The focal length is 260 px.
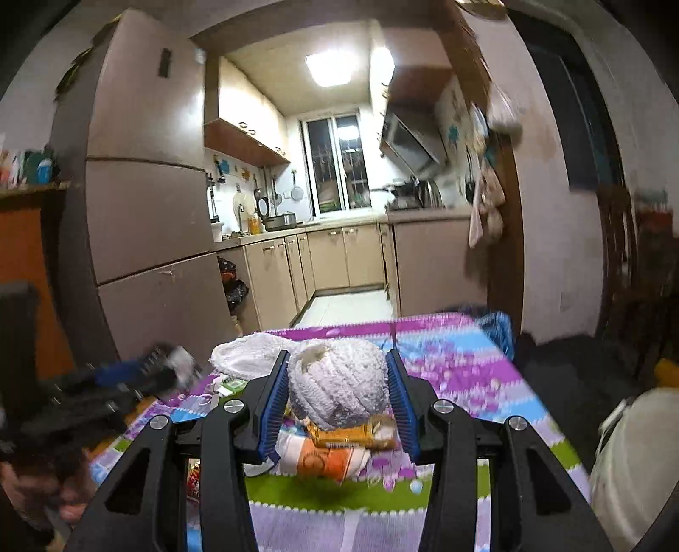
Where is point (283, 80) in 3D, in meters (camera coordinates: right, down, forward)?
(-0.536, -2.036, 1.880)

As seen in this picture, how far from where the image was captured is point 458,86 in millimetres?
1038

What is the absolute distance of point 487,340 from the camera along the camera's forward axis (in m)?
0.455

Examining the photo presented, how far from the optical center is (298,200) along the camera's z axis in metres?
3.088

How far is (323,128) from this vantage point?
114.74 inches

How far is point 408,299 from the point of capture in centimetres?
133.9

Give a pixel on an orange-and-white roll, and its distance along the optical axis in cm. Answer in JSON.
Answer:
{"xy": [327, 459], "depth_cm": 23.2}

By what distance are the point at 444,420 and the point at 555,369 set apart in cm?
104.6

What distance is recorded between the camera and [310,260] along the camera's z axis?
9.412 ft

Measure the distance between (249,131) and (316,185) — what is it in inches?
56.80

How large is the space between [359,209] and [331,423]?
3266 mm

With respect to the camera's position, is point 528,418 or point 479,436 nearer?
point 479,436

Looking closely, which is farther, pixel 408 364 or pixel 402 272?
pixel 402 272

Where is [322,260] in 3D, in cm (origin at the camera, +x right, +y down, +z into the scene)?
(-18.0, -33.4, 287.8)

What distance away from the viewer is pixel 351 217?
10.296ft

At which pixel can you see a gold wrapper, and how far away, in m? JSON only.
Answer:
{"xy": [352, 433], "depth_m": 0.258}

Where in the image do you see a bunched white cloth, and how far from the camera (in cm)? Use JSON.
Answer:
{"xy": [338, 384], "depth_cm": 10.5}

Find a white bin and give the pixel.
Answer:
[637, 463]

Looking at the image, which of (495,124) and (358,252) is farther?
(358,252)

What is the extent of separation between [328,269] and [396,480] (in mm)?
2729

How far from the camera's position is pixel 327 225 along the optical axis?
9.084 feet
